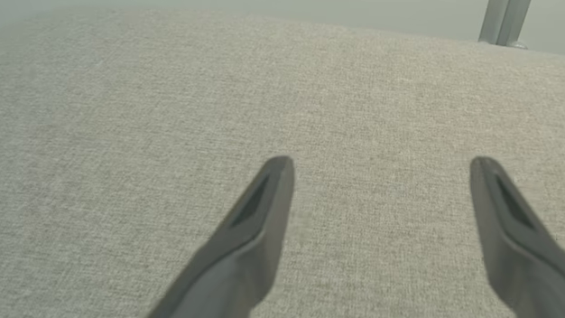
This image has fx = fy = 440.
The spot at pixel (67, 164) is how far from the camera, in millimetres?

257

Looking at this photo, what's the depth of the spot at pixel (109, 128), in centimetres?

27.9

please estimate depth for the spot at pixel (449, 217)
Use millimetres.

213

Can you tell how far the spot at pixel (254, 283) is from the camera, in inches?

3.4

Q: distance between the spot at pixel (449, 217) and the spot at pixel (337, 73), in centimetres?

15.3

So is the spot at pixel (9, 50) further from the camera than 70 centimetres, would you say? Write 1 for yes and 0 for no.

0

